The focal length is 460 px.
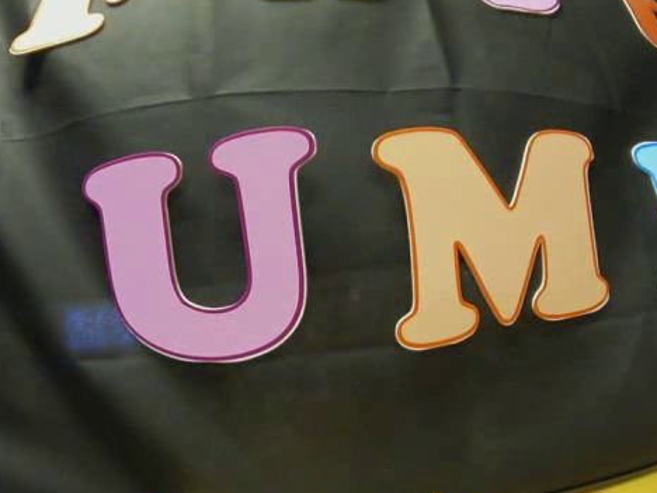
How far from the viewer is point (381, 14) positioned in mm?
596

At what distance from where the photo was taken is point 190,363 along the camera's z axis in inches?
21.06

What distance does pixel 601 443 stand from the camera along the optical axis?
546 mm

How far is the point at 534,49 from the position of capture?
0.608 metres

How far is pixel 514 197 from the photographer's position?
570 millimetres

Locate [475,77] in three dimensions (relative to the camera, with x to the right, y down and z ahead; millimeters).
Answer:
(211, -282, 588)

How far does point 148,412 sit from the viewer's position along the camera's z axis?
536mm

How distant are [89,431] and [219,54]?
25.73 inches

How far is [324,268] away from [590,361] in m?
0.412

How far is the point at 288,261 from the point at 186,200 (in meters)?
0.161

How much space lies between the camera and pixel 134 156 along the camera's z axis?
1.817 feet

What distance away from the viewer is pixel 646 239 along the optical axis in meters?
0.575

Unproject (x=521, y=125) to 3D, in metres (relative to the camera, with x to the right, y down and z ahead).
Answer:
(0.276, -0.205, 0.589)

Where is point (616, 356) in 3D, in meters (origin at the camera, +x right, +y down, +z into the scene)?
(0.434, 0.166, 0.554)

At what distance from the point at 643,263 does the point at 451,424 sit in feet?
1.334

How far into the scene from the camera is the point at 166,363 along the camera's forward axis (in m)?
0.536

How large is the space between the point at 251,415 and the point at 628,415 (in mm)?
579

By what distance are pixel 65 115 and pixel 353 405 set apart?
0.631 metres
